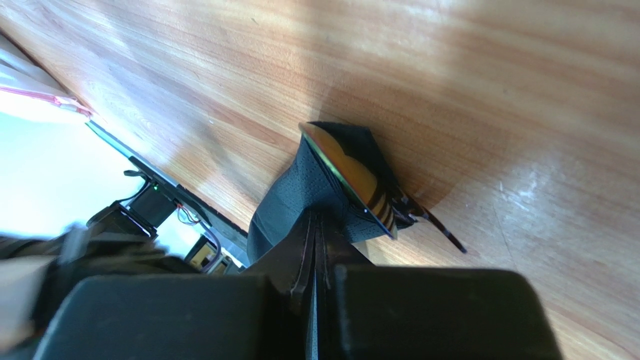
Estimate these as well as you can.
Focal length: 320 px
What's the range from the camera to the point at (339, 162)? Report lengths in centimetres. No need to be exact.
9 centimeters
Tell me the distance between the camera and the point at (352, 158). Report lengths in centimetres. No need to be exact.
10 centimeters
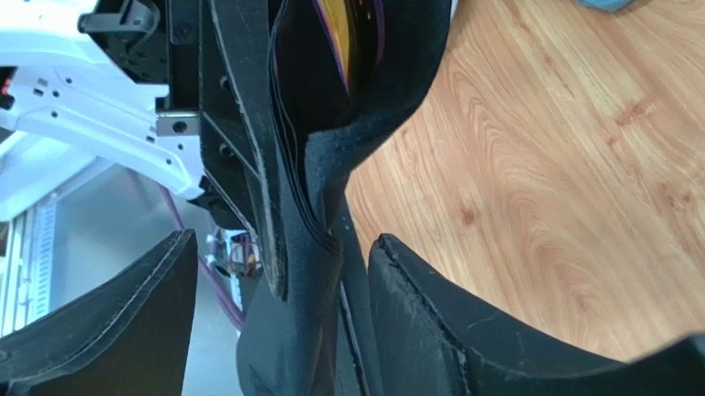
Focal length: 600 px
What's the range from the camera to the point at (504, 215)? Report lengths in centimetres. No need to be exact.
58 centimeters
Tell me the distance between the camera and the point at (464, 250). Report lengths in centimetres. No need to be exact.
58 centimeters
